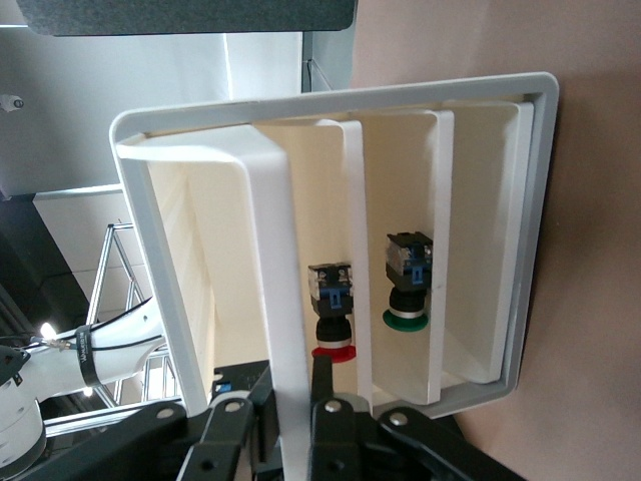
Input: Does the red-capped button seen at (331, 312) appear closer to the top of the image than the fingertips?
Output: Yes.
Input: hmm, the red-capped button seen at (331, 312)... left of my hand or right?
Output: Right.
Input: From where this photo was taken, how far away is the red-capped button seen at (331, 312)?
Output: 31 centimeters.
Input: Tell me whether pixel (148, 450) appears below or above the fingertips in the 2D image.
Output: Below.
